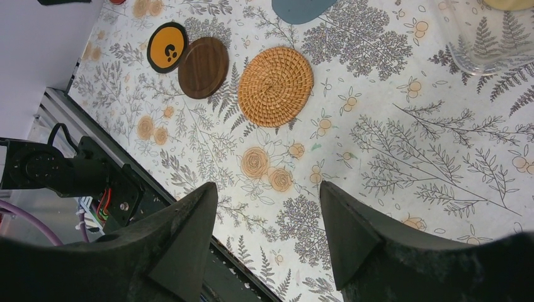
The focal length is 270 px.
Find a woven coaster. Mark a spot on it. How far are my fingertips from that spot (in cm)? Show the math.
Where the fingertips would meet: at (268, 187), depth ≈ 14.9 cm
Woven coaster: at (275, 77), depth ≈ 32.9 cm
Forward = object depth - fingertip depth = 32.9 - 14.9 = 18.0 cm
Right of the fingertips ≈ 0.8 cm
Down from the fingertips ≈ -11.1 cm
Total distance = sqrt(forward^2 + right^2 + down^2) = sqrt(18.0^2 + 0.8^2 + (-11.1)^2) = 21.2 cm
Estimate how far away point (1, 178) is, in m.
0.33
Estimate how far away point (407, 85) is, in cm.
26.6
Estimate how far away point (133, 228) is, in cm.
8.6
